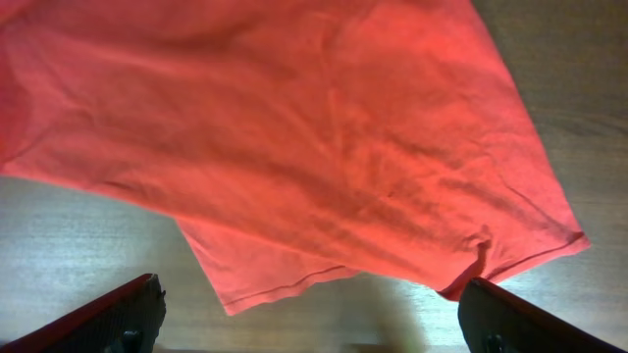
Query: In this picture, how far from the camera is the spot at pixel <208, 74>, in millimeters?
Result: Looks like 314 millimeters.
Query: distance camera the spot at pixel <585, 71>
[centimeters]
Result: 31.0 centimeters.
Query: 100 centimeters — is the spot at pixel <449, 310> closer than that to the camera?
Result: Yes.
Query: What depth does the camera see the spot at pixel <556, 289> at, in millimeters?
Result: Roughly 381 millimeters from the viewpoint.
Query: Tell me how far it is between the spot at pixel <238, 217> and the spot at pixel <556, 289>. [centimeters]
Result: Close to 38.9 centimeters.
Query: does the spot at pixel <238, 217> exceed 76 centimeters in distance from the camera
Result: No.
